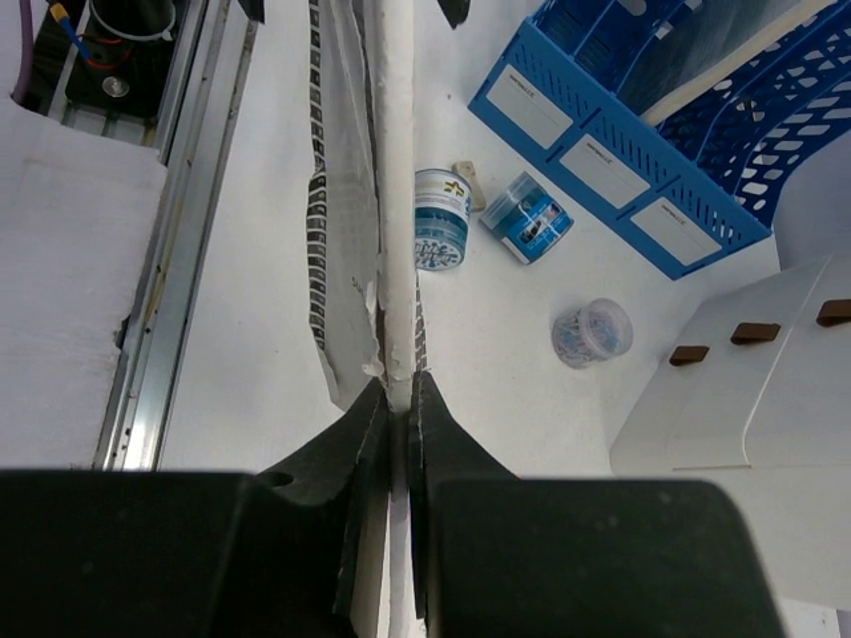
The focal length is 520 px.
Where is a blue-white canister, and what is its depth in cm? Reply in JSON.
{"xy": [442, 200], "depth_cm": 45.5}
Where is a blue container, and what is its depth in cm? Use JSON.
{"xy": [548, 100], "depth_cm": 51.4}
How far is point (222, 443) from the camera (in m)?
0.398
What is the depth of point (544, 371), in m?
0.519
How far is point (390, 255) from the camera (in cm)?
9.7
